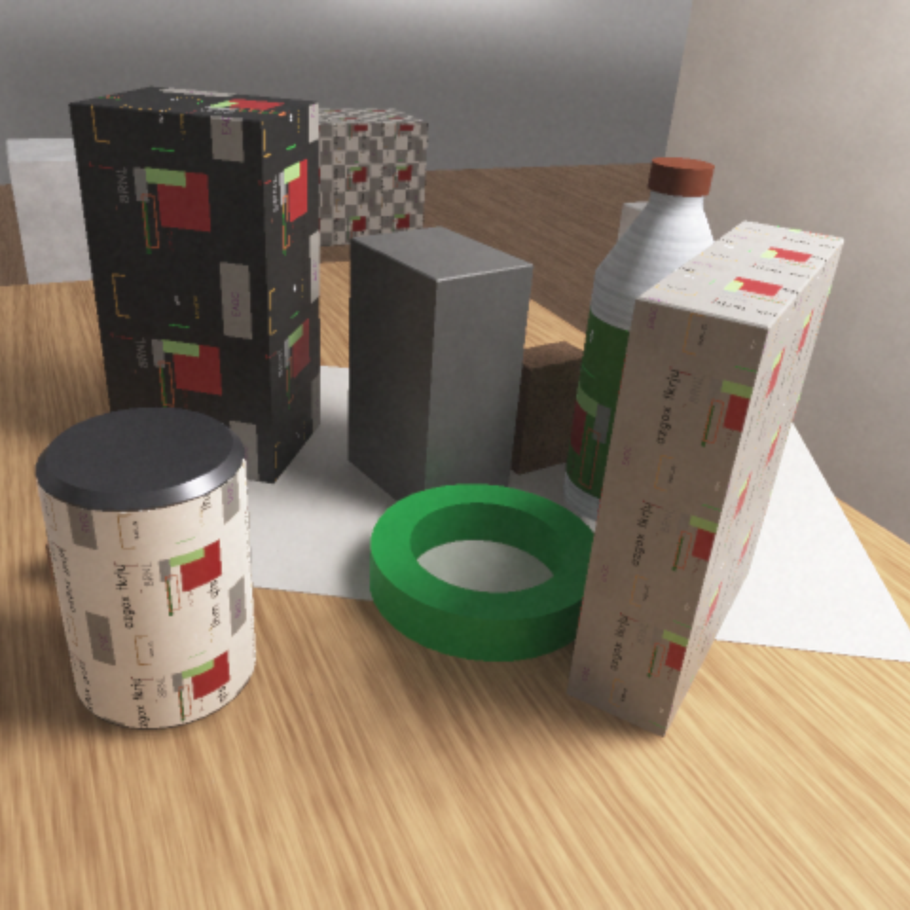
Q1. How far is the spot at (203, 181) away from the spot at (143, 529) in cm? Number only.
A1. 21.3

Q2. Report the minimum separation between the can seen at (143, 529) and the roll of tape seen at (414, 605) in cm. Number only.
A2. 6.2

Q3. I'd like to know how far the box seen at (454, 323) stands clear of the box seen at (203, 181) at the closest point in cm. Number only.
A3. 3.2

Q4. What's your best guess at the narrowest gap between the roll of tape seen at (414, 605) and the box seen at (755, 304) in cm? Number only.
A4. 1.0

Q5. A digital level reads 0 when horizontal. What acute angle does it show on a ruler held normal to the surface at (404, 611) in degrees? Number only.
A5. 0

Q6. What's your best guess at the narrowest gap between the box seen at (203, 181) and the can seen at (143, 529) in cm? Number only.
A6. 12.0

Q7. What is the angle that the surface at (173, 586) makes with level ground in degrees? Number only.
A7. 90

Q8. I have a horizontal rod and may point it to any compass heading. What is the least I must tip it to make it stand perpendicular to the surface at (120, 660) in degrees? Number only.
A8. 0

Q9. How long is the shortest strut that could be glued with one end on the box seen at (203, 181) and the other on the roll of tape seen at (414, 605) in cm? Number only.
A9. 8.9

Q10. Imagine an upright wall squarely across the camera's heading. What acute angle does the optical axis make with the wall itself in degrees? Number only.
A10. 61

